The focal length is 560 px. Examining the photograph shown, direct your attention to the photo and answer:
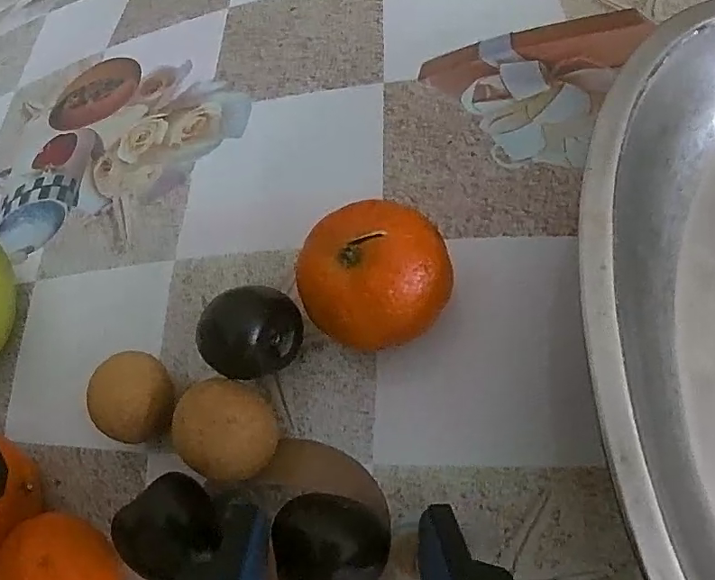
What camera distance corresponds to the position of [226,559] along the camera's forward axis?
0.291 feet

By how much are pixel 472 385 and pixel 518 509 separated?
3.3cm

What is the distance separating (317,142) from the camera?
175mm

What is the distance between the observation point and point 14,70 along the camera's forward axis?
25.6cm

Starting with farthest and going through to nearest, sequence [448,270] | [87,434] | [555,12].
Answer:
[555,12] → [87,434] → [448,270]

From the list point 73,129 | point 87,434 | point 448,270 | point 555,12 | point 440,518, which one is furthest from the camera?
point 73,129

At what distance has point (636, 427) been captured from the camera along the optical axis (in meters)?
0.091

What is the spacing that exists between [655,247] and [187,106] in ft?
0.550

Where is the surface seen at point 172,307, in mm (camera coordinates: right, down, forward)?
(-57, 4, 164)

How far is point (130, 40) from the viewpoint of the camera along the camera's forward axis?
0.229m

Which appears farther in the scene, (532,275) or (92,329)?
(92,329)

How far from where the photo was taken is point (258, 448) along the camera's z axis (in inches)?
4.91

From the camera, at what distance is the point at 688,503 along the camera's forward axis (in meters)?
0.103

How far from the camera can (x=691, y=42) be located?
0.125 metres

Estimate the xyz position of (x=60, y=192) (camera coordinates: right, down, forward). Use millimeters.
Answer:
(-119, -44, 201)

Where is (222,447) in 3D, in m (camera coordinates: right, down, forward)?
(-0.032, 0.036, 0.122)

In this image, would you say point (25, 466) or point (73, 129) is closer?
point (25, 466)

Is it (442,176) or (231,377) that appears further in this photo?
(442,176)

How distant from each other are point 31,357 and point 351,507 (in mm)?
131

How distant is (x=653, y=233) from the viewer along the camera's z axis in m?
0.127

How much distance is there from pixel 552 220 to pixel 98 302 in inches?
5.72

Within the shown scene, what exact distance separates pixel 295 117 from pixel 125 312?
86mm

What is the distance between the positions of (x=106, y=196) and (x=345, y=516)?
148 millimetres
